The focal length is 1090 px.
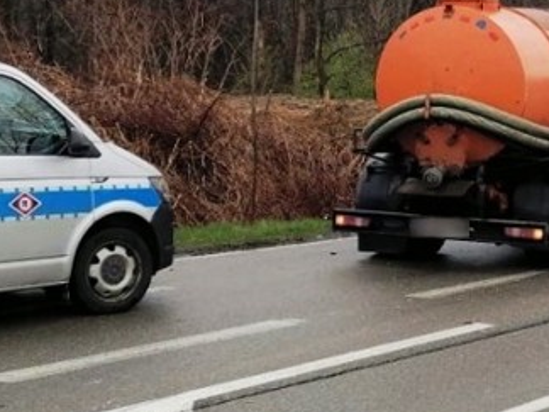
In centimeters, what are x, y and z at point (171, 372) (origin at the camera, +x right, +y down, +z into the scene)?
(-63, 104, 694)

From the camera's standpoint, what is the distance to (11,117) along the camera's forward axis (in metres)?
8.08

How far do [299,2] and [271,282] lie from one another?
36.6 m

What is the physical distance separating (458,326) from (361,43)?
34.8 meters

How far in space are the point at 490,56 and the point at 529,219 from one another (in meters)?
1.81

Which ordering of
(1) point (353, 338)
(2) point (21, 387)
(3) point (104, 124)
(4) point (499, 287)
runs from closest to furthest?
(2) point (21, 387) < (1) point (353, 338) < (4) point (499, 287) < (3) point (104, 124)

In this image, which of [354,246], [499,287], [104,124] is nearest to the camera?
[499,287]

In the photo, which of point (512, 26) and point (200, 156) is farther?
point (200, 156)

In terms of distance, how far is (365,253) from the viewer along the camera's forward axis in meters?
12.8

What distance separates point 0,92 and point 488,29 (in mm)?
5321

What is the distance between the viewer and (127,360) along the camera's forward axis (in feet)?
23.7

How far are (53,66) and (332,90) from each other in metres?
22.1

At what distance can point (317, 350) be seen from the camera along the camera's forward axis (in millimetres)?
7576

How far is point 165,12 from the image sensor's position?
20.5 metres

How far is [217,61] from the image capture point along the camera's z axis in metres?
20.3

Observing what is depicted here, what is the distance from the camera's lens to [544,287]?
10423mm

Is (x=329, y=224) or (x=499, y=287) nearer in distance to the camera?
(x=499, y=287)

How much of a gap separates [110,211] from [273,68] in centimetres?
2788

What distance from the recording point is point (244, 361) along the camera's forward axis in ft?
23.7

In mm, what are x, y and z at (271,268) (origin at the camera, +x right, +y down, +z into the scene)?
(-19, 652, 11465)

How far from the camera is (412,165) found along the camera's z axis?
11957 mm

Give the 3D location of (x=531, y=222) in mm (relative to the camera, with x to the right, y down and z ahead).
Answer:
(2676, 177, 11247)

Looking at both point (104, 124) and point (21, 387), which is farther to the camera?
point (104, 124)
